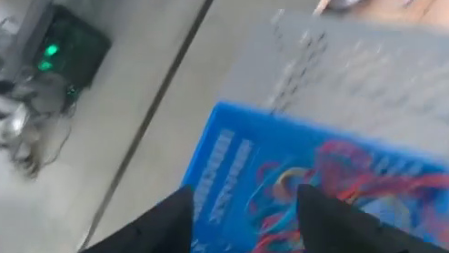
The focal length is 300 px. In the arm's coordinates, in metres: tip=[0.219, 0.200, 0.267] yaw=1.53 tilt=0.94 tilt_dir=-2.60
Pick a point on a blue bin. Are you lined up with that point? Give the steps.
Blue bin: pixel (251, 138)
Going straight down, the gripper lands at: (345, 229)
Gap right in the image ~ -0.061 m
Gap up in the image ~ 0.079 m
Image right, in the arm's axes = (cos(yaw), sin(yaw)) = (cos(1.53), sin(1.53)) = (0.041, 0.999)
Image up, in the arm's axes = (-sin(yaw), cos(yaw)) = (-0.999, 0.041)
Move = gap right * image right + gap up * image up = -0.061 * (0.041, 0.999) + 0.079 * (-0.999, 0.041) = (-0.081, -0.058) m
New position = tip + move = (0.219, 0.200) + (-0.081, -0.058) = (0.138, 0.142) m
Distance to move = sqrt((-0.081)**2 + (-0.058)**2) = 0.100 m
Lined up (within 0.02 m)? 0.100 >= 0.02, so no
